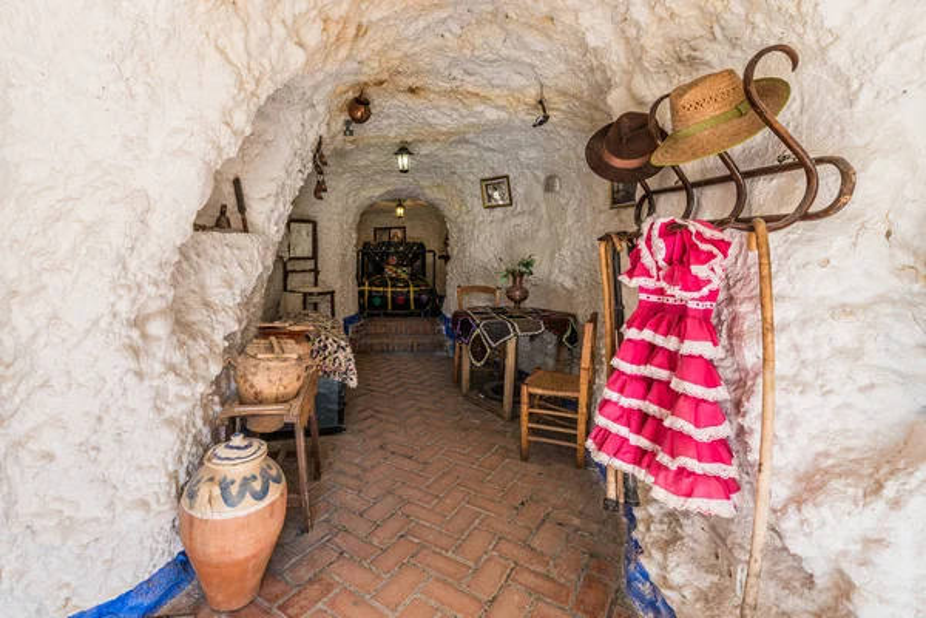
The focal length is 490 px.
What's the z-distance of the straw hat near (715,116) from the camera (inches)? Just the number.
45.7
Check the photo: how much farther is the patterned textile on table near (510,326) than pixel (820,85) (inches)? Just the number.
70.9
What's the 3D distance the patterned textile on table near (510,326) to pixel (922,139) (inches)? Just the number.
82.2
